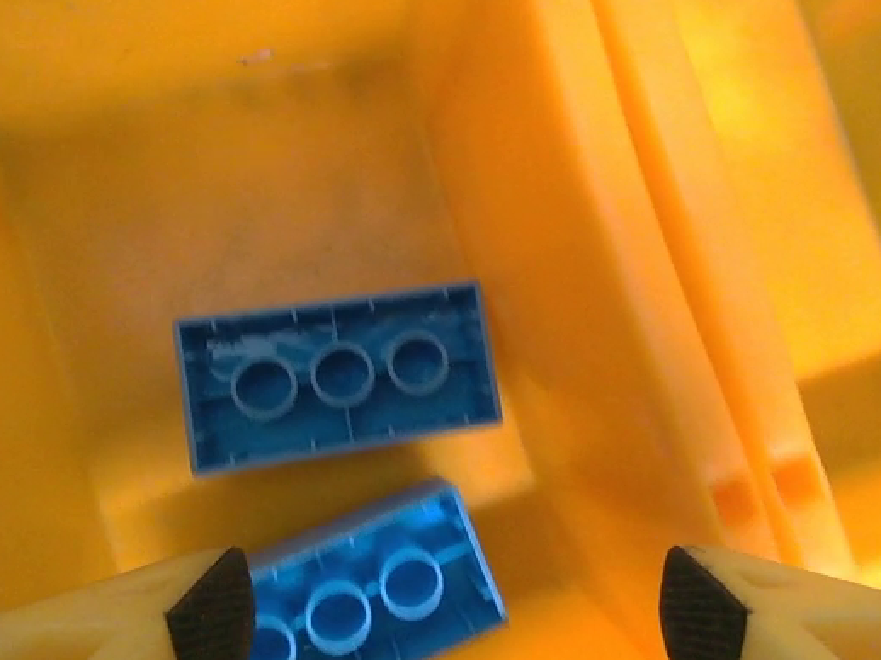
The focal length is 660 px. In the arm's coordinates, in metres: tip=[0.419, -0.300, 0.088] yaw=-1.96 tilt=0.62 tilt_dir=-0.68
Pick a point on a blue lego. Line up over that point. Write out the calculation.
Blue lego: at (369, 369)
Spot straight below the gripper: (412, 531)
Gap right in the picture ≈ -0.010 m
Gap up in the picture ≈ 0.033 m
Picture right, in the arm's axes = (cos(yaw), sin(yaw)) = (cos(-1.96), sin(-1.96)) = (-0.379, -0.925)
Picture up, in the arm's axes = (-sin(yaw), cos(yaw)) = (0.925, -0.379)
Move = gap right × picture right + gap up × picture up = -0.010 × (-0.379, -0.925) + 0.033 × (0.925, -0.379) = (0.034, -0.003) m
Target = tip + move = (0.419, -0.300) + (0.034, -0.003) = (0.453, -0.303) m
Length of the move = √(0.034² + (-0.003)²) = 0.034 m
Lined up to begin with (within 0.02 m)? 0.034 ≥ 0.02, so no
